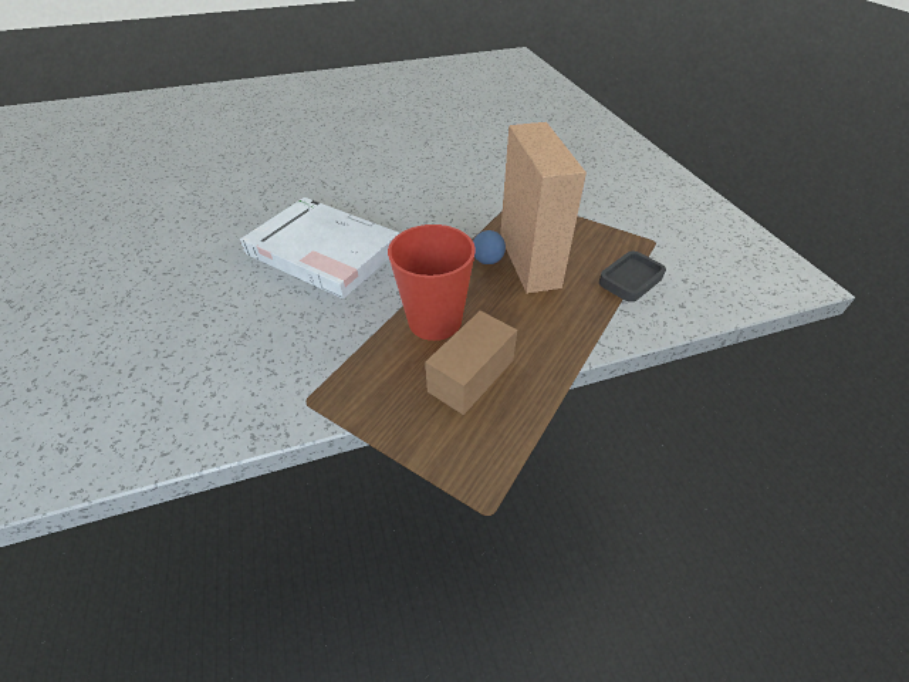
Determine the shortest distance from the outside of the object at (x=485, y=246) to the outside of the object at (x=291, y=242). Around 4 in
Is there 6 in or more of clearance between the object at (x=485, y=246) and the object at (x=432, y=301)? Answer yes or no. No
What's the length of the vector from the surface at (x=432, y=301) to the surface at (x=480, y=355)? Around 3 in
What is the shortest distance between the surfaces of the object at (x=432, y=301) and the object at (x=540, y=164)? Around 3 in
